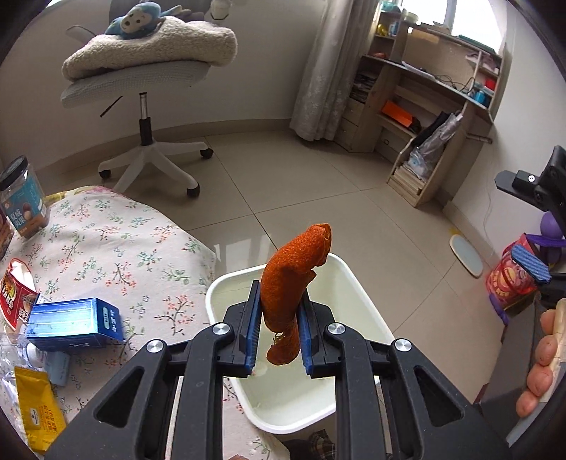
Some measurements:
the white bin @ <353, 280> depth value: 13 inches
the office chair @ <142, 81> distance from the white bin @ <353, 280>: 26 inches
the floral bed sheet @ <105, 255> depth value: 11 inches
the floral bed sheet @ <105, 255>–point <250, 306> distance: 13 inches
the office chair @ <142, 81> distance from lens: 15 inches
